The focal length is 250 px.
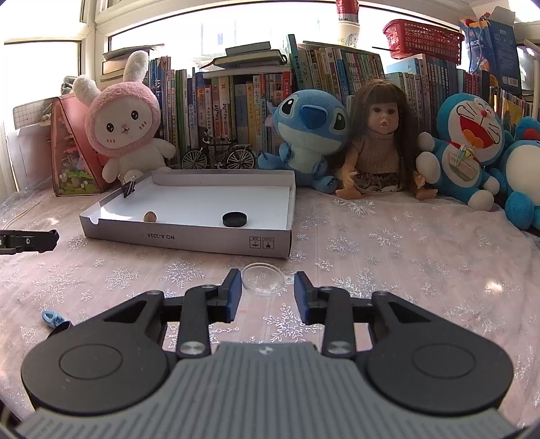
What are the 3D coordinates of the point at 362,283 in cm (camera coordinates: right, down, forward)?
(9.7, 7.0, 23.5)

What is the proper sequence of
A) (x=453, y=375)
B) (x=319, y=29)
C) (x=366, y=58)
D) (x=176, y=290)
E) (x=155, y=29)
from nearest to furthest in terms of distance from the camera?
(x=453, y=375) < (x=176, y=290) < (x=366, y=58) < (x=319, y=29) < (x=155, y=29)

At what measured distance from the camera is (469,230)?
30.4 centimetres

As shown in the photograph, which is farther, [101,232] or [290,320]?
[101,232]

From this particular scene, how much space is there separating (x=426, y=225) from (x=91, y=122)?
618 millimetres

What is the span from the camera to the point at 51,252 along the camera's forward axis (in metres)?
0.267

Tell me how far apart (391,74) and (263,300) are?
581mm

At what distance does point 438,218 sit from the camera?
13.52 inches

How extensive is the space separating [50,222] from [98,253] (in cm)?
20.8

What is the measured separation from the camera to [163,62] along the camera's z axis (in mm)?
481

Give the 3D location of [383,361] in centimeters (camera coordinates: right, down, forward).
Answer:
(2.8, 3.5, 4.8)

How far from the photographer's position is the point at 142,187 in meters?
0.455

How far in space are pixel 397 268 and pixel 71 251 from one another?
0.425 m

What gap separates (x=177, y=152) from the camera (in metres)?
0.591

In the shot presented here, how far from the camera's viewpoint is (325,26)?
1.895 feet

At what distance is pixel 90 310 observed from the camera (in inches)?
7.52

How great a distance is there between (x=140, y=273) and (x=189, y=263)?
5.8cm

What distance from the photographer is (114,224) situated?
0.929ft

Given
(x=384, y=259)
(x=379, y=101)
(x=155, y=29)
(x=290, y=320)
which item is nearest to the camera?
(x=290, y=320)

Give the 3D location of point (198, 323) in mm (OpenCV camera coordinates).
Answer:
(-21, 33, 69)

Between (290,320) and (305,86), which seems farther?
(305,86)

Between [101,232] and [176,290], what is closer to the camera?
[176,290]

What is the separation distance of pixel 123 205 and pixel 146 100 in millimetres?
214
